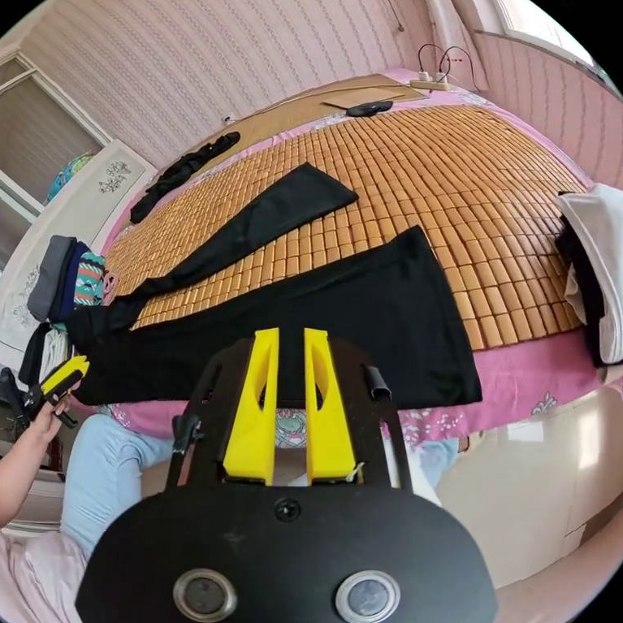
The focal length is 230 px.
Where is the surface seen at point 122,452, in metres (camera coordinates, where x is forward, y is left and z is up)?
(0.303, 0.383, -0.285)

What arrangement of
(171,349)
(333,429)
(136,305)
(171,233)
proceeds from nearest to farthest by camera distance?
(333,429) → (171,349) → (136,305) → (171,233)

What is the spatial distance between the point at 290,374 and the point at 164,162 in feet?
6.492

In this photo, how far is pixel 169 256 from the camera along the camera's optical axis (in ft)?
1.730

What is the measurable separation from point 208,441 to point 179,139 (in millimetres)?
1952

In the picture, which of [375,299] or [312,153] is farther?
[312,153]

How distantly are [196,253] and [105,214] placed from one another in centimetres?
122.5

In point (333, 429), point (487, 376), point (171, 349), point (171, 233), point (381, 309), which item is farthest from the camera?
point (171, 233)

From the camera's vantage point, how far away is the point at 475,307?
8.77 inches

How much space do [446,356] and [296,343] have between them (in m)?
0.173

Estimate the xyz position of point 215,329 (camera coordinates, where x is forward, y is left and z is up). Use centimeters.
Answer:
(33.3, 14.9, -2.6)

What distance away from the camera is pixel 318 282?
0.305m

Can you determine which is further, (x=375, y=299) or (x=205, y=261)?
(x=205, y=261)

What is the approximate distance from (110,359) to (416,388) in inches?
24.07

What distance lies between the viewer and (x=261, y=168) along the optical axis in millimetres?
575

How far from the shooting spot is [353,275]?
291 mm

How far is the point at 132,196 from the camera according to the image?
1.144 metres

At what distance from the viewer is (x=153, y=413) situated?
0.318 meters

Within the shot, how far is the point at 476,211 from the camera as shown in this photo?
27.4cm

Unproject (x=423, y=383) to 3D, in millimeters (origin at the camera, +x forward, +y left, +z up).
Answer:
(210, -115, -71)

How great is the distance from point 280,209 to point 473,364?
15.85 inches

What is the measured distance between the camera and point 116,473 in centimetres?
25.8

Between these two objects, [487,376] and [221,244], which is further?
[221,244]
